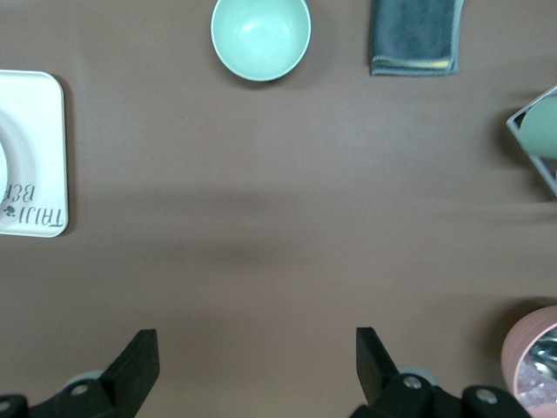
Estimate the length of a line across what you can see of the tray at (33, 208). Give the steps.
Real size ≈ 27.0 cm
Opposite edges: (33, 71), (33, 236)
Size in pixels = 236 - 71 = 165 px
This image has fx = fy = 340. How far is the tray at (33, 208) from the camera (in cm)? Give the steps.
Distance from the camera = focal length · real size / size in pixels = 340 · 27.0 / 165 = 55.6 cm
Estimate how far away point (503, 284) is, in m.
0.529
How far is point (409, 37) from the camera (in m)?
0.477
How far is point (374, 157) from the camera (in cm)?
51.7
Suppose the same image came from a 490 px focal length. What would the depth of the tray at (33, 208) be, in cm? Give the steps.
Distance from the camera = focal length · real size / size in pixels = 490 · 27.0 / 165 = 80.2 cm
